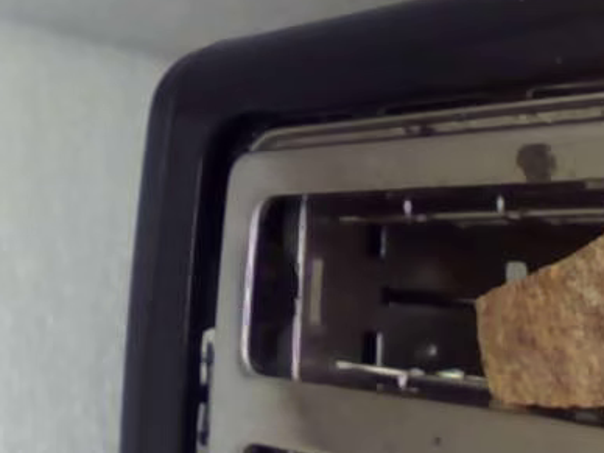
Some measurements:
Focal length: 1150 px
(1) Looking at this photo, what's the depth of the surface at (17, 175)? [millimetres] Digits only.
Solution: 539
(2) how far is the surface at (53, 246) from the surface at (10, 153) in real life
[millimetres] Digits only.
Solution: 50
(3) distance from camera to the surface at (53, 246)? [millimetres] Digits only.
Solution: 539
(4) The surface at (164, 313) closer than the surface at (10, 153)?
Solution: yes
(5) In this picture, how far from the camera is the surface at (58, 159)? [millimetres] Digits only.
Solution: 560
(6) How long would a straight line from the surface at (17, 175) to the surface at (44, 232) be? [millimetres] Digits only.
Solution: 31
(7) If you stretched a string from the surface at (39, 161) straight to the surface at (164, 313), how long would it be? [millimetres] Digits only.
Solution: 171
